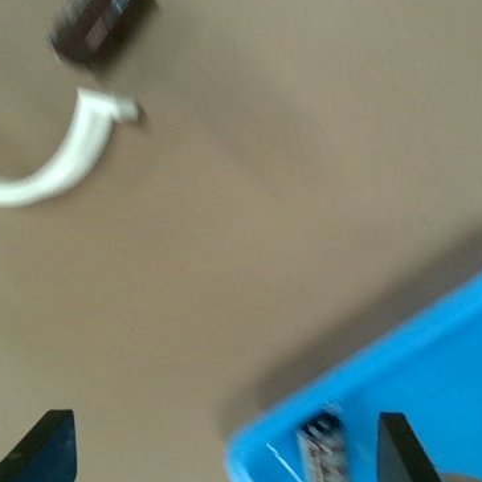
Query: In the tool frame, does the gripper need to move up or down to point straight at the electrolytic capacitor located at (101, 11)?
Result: Up
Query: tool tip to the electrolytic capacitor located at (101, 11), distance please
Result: 24.9 cm
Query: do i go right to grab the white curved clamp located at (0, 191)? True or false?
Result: False
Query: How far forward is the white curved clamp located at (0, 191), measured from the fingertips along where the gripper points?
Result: 18.6 cm
